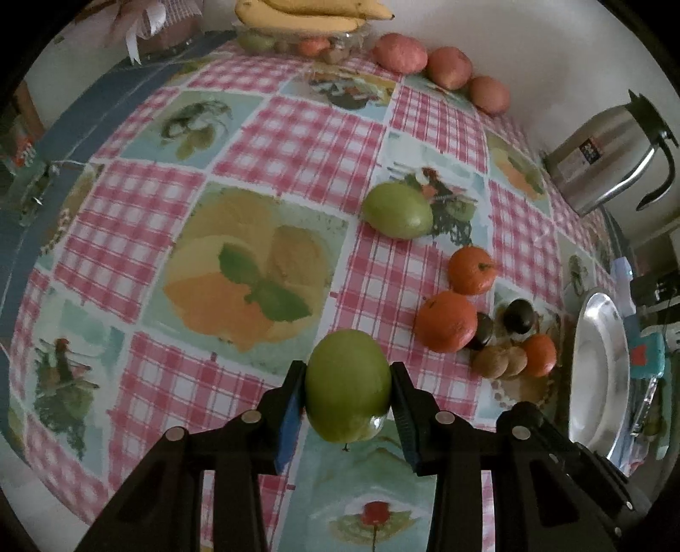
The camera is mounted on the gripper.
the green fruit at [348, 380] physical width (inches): 1.4
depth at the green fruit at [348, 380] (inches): 4.0
